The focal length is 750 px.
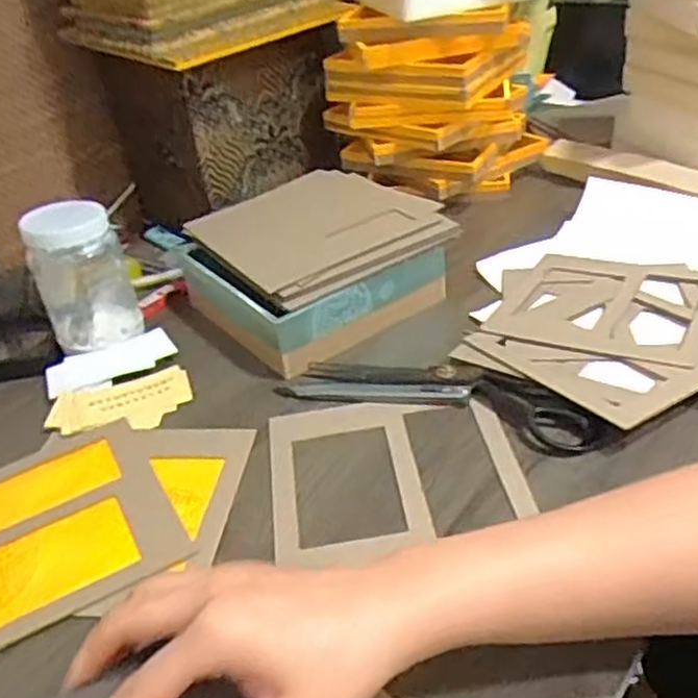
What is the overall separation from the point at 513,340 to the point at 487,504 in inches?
6.71

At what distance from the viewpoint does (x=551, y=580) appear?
0.34 metres

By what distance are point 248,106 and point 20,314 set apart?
319 mm

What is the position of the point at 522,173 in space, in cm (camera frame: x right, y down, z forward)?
(21.7, -21.9, 93.1)

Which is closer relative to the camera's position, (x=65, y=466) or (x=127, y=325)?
(x=65, y=466)

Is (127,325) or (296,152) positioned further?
(296,152)

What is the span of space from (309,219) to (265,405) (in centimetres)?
19.0

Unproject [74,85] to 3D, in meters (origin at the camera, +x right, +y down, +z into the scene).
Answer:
(-0.292, -0.280, 0.796)

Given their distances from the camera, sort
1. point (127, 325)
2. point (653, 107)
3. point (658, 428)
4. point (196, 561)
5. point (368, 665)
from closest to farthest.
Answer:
1. point (368, 665)
2. point (196, 561)
3. point (658, 428)
4. point (127, 325)
5. point (653, 107)

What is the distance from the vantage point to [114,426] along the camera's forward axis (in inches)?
23.21

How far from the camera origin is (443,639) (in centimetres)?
32.5

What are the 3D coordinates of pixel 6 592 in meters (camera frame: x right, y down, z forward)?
(-0.214, 0.152, 0.468)

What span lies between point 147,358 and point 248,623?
1.251 feet

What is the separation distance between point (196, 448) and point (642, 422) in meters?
0.32

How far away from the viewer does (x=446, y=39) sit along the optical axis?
0.75m

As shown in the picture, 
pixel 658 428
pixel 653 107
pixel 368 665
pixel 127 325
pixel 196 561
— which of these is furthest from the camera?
pixel 653 107

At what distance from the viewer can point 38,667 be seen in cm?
41.7

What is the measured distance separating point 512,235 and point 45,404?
0.52m

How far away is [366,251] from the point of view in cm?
65.3

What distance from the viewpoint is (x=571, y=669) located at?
387 millimetres

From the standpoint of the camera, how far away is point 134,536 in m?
0.49

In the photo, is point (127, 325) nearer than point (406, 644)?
No

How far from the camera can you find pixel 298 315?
59.7 centimetres
